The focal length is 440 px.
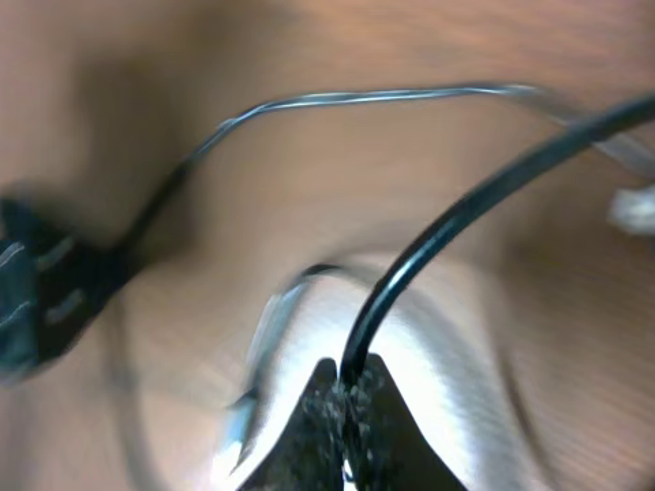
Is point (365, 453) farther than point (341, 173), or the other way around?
point (341, 173)

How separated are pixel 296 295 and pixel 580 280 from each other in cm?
11.6

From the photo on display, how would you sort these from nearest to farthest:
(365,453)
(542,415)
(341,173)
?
(365,453), (542,415), (341,173)

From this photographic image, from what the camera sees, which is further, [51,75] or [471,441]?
[51,75]

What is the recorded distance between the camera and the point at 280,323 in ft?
0.669

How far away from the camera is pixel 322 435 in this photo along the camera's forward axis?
6.4 centimetres

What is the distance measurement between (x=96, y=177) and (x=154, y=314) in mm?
87

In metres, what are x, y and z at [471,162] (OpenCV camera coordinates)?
(0.059, -0.034, 0.179)

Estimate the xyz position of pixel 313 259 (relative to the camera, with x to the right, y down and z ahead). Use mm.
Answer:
(-6, 6, 201)

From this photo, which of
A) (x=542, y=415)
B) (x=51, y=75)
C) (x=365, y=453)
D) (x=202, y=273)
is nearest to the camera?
(x=365, y=453)

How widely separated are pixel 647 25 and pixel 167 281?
0.772 ft

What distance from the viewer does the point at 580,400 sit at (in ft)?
0.521

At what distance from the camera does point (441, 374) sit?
17.7cm

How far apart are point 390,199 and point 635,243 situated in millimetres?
93

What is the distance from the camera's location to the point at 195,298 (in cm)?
22.1

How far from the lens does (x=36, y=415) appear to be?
0.829ft

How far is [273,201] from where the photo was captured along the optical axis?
0.210m

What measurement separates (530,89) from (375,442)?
162mm

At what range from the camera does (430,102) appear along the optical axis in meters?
0.187

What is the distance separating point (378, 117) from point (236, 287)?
0.103 metres

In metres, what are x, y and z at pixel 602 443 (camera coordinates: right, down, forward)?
(0.099, 0.072, 0.155)

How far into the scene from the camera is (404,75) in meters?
0.193

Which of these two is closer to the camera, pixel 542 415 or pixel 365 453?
pixel 365 453
